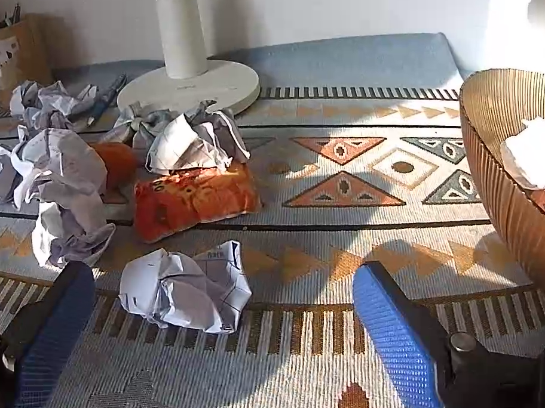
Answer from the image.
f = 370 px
**Longest side of the paper ball — how long?**
It measures roughly 63 millimetres.

**Depth comparison between the orange snack packet and the paper ball: which is farther?**
The orange snack packet, I'd say.

**Please determine how far apart the paper ball at pixel (187, 286) and the orange snack packet at pixel (197, 203) are.**
Somewhere around 80 millimetres.

